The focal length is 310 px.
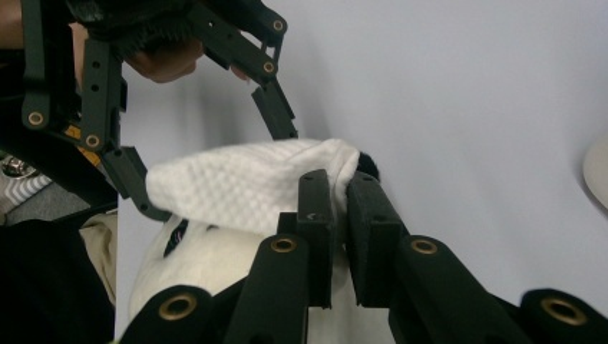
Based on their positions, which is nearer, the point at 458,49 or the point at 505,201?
the point at 505,201

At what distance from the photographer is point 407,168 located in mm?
239

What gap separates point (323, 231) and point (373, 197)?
0.064ft

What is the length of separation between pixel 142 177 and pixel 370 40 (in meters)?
0.244

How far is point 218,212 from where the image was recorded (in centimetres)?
9.7

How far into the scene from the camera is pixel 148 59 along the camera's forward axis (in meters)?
0.184

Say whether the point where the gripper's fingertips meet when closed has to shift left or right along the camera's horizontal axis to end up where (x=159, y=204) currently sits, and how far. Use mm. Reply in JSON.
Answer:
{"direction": "left", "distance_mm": 63}

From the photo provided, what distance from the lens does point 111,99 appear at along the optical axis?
0.143 m

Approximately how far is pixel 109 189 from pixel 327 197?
54.7 centimetres

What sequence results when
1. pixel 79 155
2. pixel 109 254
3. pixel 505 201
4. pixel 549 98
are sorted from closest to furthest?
pixel 505 201 < pixel 549 98 < pixel 109 254 < pixel 79 155

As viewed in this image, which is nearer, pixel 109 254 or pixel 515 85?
pixel 515 85

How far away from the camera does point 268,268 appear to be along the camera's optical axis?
0.202 feet

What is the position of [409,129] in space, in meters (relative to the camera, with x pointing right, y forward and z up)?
(0.086, 0.253, 0.034)

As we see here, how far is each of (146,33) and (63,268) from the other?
29.6 cm

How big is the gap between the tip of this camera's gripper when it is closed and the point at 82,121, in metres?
0.114

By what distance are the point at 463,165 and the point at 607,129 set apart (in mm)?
108

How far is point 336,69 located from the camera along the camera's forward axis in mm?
289

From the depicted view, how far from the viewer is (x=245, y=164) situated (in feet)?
0.320

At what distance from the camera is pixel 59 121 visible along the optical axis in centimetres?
13.7

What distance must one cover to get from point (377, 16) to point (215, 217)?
0.293m

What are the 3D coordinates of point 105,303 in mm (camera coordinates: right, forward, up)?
(-204, 317, -135)

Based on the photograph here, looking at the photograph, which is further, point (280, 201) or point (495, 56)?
point (495, 56)

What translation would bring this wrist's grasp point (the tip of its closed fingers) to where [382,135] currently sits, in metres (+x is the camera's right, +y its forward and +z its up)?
(0.055, 0.141, 0.036)

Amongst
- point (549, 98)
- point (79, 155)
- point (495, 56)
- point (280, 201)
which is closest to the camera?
point (280, 201)

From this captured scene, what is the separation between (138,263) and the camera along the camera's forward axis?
0.234 metres

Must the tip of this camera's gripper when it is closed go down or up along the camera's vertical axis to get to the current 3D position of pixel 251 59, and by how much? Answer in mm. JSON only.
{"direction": "up", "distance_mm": 63}

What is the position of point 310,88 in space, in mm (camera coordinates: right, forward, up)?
(6, 284, 76)
